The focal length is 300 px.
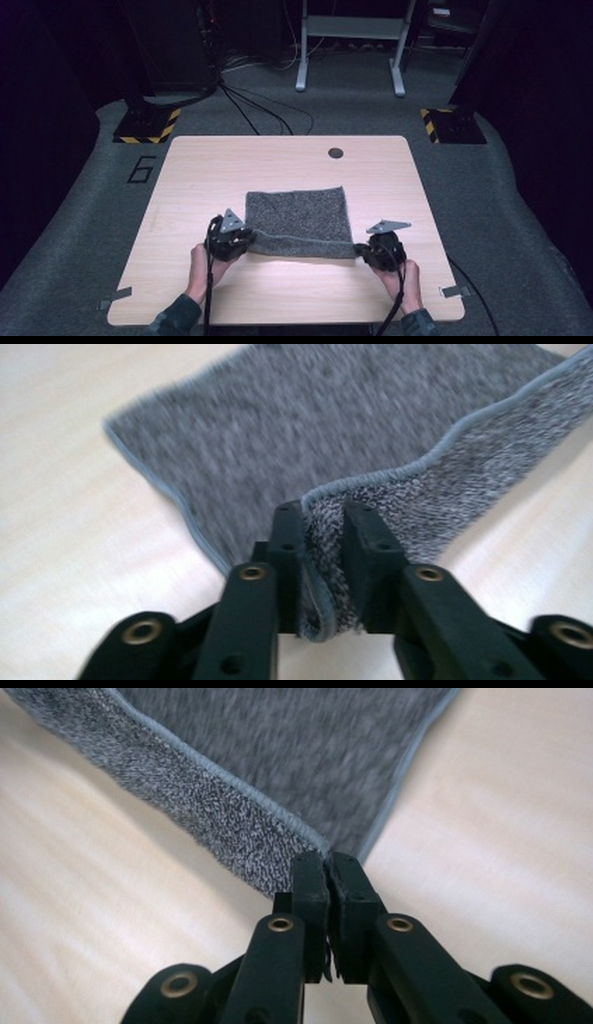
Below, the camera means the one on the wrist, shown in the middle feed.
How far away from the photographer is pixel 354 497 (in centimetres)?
15.7

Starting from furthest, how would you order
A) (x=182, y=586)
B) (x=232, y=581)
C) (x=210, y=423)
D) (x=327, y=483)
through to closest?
1. (x=210, y=423)
2. (x=327, y=483)
3. (x=182, y=586)
4. (x=232, y=581)

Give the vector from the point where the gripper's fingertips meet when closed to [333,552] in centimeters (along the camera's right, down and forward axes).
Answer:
(0.4, 0.9, 0.7)

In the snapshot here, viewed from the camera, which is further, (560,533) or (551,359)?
(551,359)

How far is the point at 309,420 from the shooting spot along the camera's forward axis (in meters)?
0.202

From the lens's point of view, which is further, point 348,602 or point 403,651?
point 348,602

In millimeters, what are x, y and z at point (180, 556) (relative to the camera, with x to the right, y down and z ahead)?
(-60, 23, 158)

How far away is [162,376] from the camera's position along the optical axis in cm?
23.0

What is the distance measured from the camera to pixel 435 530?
0.490 ft

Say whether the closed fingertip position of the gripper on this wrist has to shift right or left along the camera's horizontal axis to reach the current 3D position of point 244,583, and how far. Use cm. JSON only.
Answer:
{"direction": "left", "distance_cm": 2.2}

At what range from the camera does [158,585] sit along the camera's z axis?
0.150 m

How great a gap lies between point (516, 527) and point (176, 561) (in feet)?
0.595

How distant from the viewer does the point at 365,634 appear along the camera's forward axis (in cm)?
13.6

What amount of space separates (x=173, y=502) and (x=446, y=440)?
163 millimetres

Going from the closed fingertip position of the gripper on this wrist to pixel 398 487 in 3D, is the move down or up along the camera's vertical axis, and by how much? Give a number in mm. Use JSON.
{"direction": "up", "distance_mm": 19}

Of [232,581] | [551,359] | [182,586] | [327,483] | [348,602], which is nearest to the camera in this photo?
[232,581]

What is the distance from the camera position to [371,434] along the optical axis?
194mm

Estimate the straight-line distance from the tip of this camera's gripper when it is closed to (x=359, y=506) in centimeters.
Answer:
1.5

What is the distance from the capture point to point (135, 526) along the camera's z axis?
0.167m

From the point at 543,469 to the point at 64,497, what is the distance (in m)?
0.287

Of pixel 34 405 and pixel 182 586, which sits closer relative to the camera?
pixel 182 586

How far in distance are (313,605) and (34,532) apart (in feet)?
0.538

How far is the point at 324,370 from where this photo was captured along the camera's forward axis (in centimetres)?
22.5

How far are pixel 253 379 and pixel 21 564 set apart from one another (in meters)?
0.181

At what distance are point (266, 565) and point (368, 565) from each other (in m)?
0.027

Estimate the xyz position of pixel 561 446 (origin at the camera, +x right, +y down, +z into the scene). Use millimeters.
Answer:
(168, -41, 189)

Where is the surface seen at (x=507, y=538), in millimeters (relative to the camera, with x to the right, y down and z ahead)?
(112, 14, 159)
